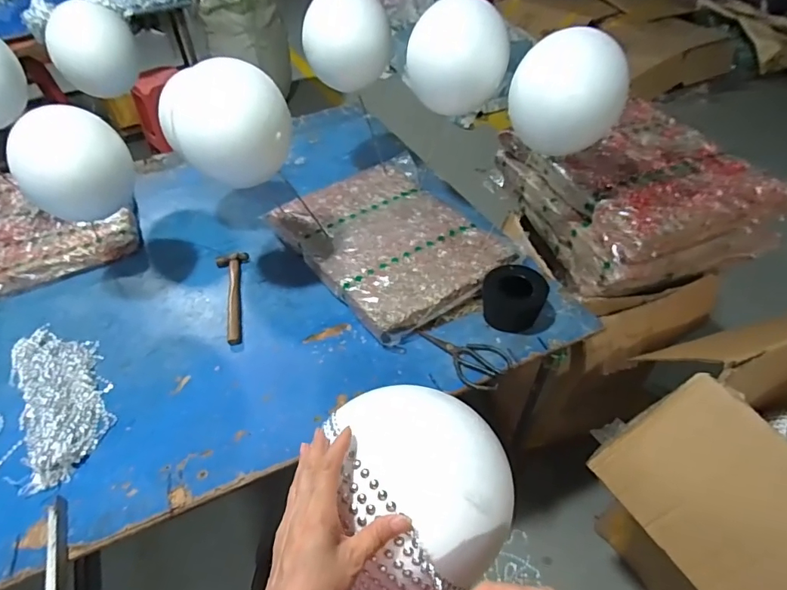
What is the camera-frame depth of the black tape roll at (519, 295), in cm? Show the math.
Edge pixels: (515, 264), (515, 334)
Actual size across the view ~ 13.3 cm
Apparent size = 334 - 264 = 70 px
Focal length ~ 460 px
Distance from the camera = focal length * actual size / apparent size = 460 * 13.3 / 70 = 87.4 cm
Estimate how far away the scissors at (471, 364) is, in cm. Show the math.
Edge pixels: (420, 336), (509, 356)
Actual size across the view ~ 16.5 cm
Apparent size = sqrt((509 - 420)**2 + (356 - 336)**2) = 91 px
Distance from the camera = focal length * actual size / apparent size = 460 * 16.5 / 91 = 83.4 cm
